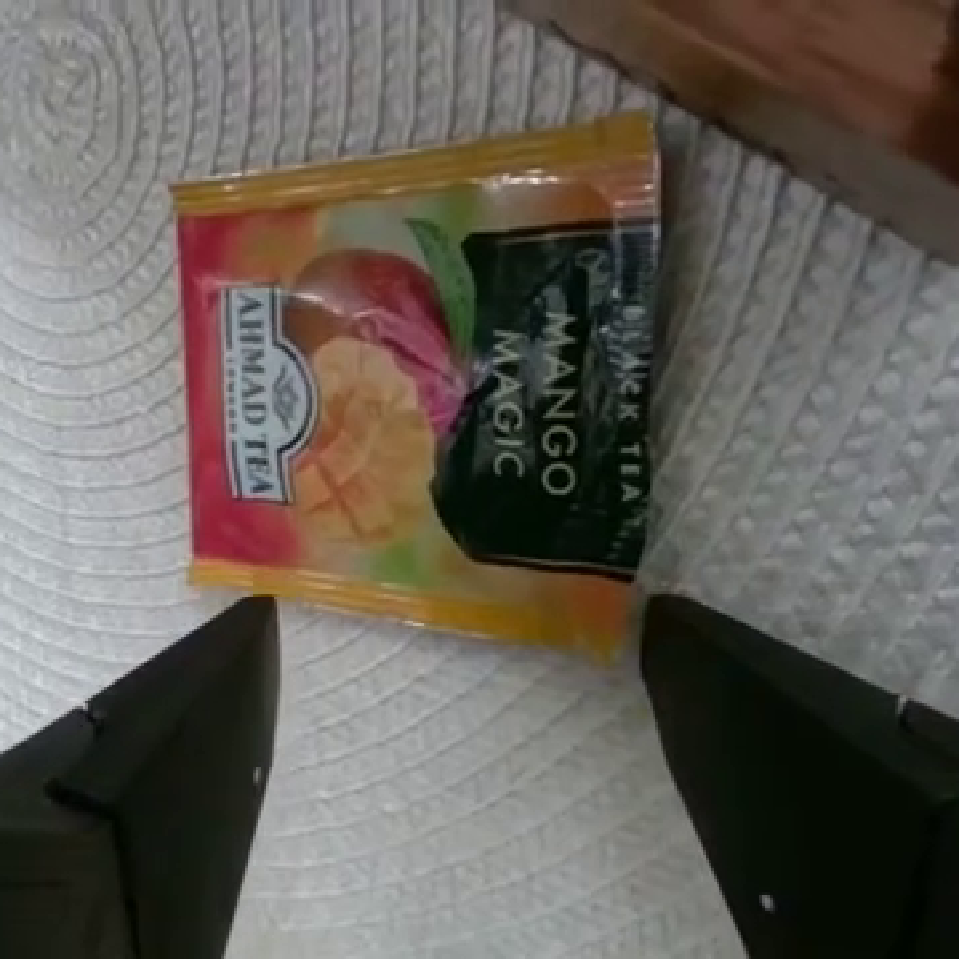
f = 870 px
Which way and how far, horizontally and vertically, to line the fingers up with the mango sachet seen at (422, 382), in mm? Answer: left by 7 mm, then up by 28 mm
